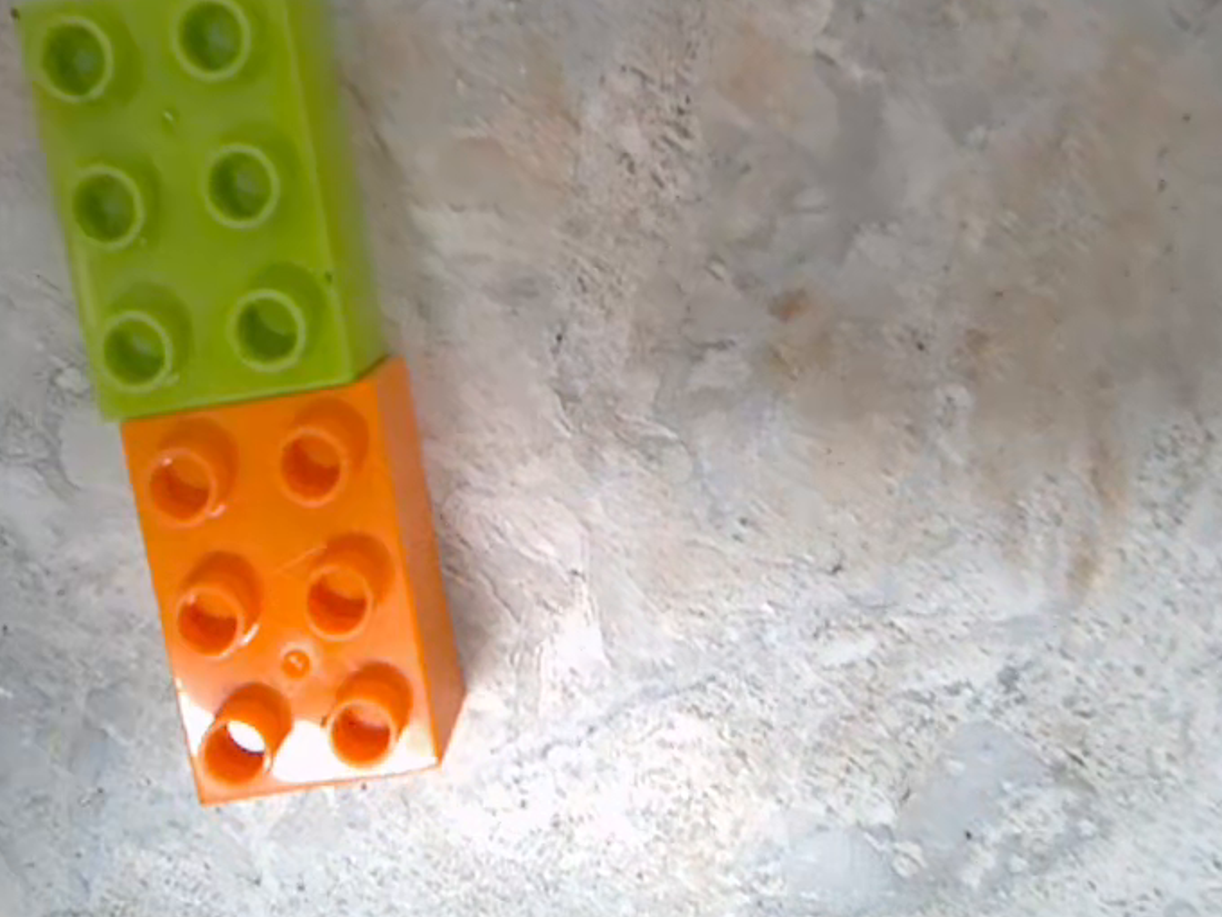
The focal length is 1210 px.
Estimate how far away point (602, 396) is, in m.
0.169
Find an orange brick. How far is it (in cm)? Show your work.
Position in the image: (299, 583)
Opposite edges: (163, 616), (435, 557)
Size in pixels = sqrt((435 - 163)^2 + (616 - 557)^2) = 278 px
Actual size: about 3.3 cm
Distance = focal length * actual size / size in pixels = 1210 * 3.3 / 278 = 14.4 cm
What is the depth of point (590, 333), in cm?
16.8
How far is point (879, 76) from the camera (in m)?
0.164
